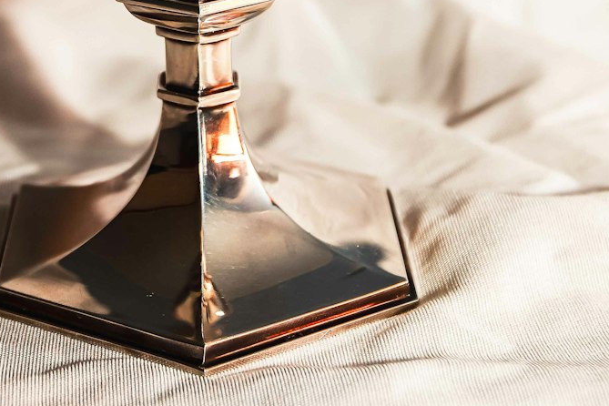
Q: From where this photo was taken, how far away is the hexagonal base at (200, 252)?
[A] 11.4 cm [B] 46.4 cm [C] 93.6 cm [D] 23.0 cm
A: [B] 46.4 cm
